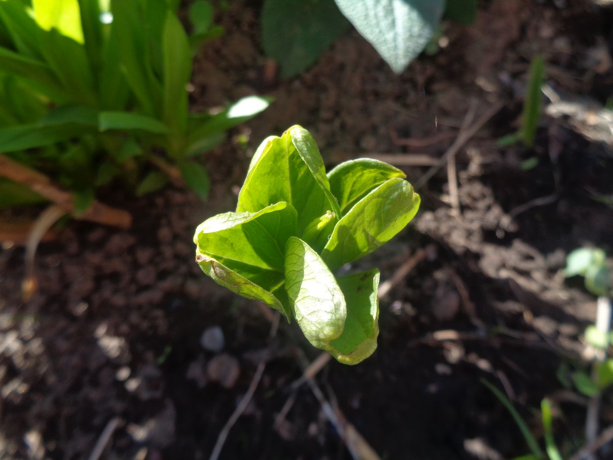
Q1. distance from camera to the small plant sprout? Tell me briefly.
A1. The depth of the small plant sprout is 0.143 m.

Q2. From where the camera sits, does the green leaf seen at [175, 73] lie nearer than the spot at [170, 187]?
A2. yes

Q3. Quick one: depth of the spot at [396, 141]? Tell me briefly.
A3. From the viewpoint of this photo, the spot at [396, 141] is 0.299 m away.

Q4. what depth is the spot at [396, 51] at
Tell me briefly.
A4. Looking through the camera, the spot at [396, 51] is about 0.204 m away.

